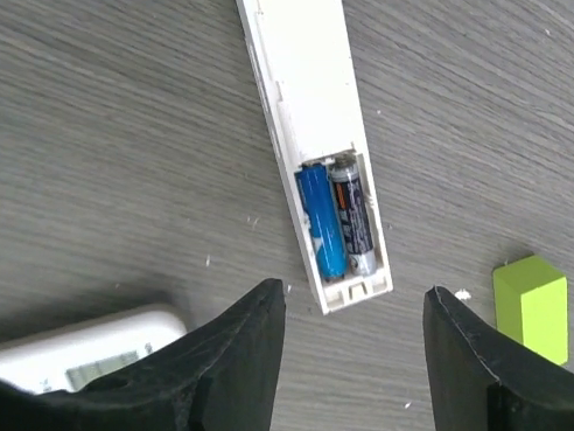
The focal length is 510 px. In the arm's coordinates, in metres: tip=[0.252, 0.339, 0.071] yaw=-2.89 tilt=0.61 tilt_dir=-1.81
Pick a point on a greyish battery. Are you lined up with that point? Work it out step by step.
Greyish battery: at (352, 215)
Spot straight below the gripper: (323, 253)
Gap right in the image ≈ 0.011 m
Gap up in the image ≈ 0.013 m
Image right, in the arm's axes = (cos(yaw), sin(yaw)) = (cos(-2.89), sin(-2.89)) = (-0.969, -0.249)
Image up, in the arm's axes = (-sin(yaw), cos(yaw)) = (0.249, -0.969)
Move = gap right × image right + gap up × image up = 0.011 × (-0.969, -0.249) + 0.013 × (0.249, -0.969) = (-0.007, -0.015) m
Goal = tip + move = (0.252, 0.339) + (-0.007, -0.015) = (0.245, 0.324) m
Distance to move = √((-0.007)² + (-0.015)²) = 0.017 m
Lined up (within 0.02 m)? 0.017 < 0.02, so yes
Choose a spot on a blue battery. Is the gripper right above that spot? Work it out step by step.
Blue battery: at (321, 220)
Spot straight below the gripper: (323, 253)
Gap right in the image ≈ 0.000 m
Gap up in the image ≈ 0.012 m
Image right, in the arm's axes = (cos(yaw), sin(yaw)) = (cos(-2.89), sin(-2.89)) = (-0.969, -0.249)
Image up, in the arm's axes = (-sin(yaw), cos(yaw)) = (0.249, -0.969)
Move = gap right × image right + gap up × image up = 0.000 × (-0.969, -0.249) + 0.012 × (0.249, -0.969) = (0.003, -0.012) m
Goal = tip + move = (0.252, 0.339) + (0.003, -0.012) = (0.255, 0.327) m
Distance to move = √(0.003² + (-0.012)²) = 0.012 m
Lined up (within 0.02 m)? 0.012 < 0.02, so yes
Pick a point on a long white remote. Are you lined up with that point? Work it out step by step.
Long white remote: at (301, 87)
Spot straight below the gripper: (323, 253)
Gap right in the image ≈ -0.006 m
Gap up in the image ≈ 0.057 m
Image right, in the arm's axes = (cos(yaw), sin(yaw)) = (cos(-2.89), sin(-2.89)) = (-0.969, -0.249)
Image up, in the arm's axes = (-sin(yaw), cos(yaw)) = (0.249, -0.969)
Move = gap right × image right + gap up × image up = -0.006 × (-0.969, -0.249) + 0.057 × (0.249, -0.969) = (0.020, -0.054) m
Goal = tip + move = (0.252, 0.339) + (0.020, -0.054) = (0.272, 0.285) m
Distance to move = √(0.020² + (-0.054)²) = 0.058 m
Lined up (within 0.02 m)? 0.058 ≥ 0.02, so no
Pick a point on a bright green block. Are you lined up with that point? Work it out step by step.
Bright green block: at (532, 308)
Spot straight below the gripper: (323, 253)
Gap right in the image ≈ 0.095 m
Gap up in the image ≈ -0.039 m
Image right, in the arm's axes = (cos(yaw), sin(yaw)) = (cos(-2.89), sin(-2.89)) = (-0.969, -0.249)
Image up, in the arm's axes = (-sin(yaw), cos(yaw)) = (0.249, -0.969)
Move = gap right × image right + gap up × image up = 0.095 × (-0.969, -0.249) + (-0.039) × (0.249, -0.969) = (-0.102, 0.014) m
Goal = tip + move = (0.252, 0.339) + (-0.102, 0.014) = (0.150, 0.353) m
Distance to move = √((-0.102)² + 0.014²) = 0.103 m
Lined up (within 0.02 m)? 0.103 ≥ 0.02, so no
